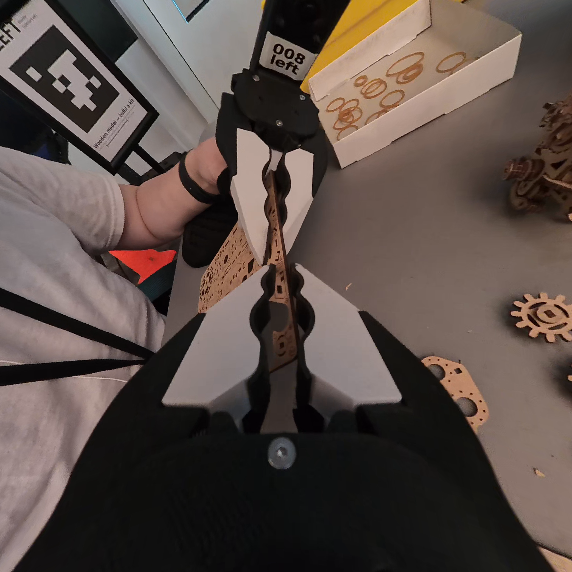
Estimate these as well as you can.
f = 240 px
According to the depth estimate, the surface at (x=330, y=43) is 33 centimeters from the camera.
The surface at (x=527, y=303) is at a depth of 14 centimeters.
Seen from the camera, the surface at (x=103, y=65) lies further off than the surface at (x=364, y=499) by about 58 centimeters.
